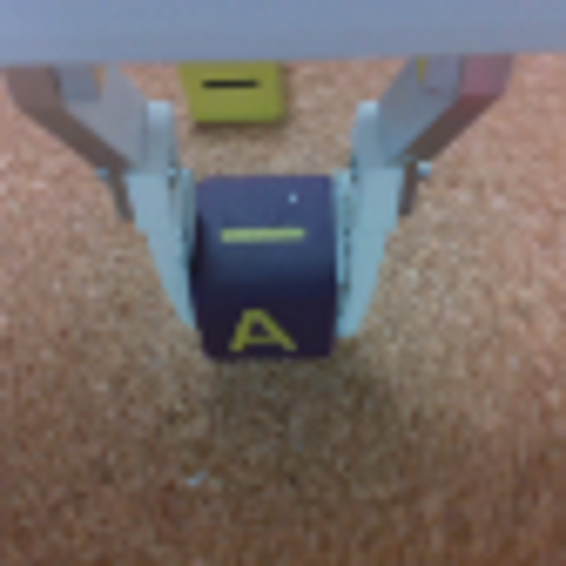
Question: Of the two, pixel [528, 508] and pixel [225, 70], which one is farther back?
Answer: pixel [225, 70]

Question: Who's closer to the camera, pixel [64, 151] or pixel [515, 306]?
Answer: pixel [515, 306]

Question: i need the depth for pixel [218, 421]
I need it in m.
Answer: 0.204

